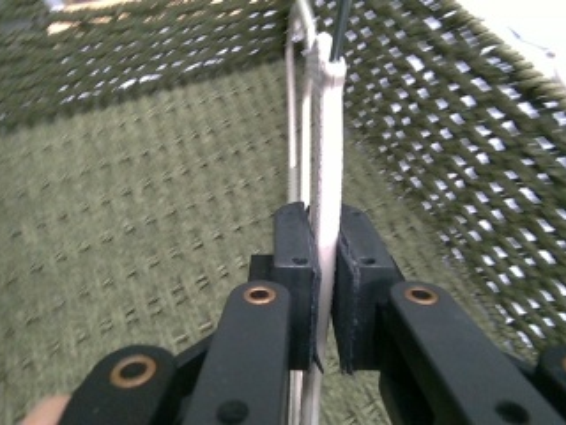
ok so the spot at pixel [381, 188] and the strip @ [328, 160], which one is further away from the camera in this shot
The spot at pixel [381, 188].
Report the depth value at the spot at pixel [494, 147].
About 18.4 centimeters.
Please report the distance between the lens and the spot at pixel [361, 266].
About 7.8 centimeters.
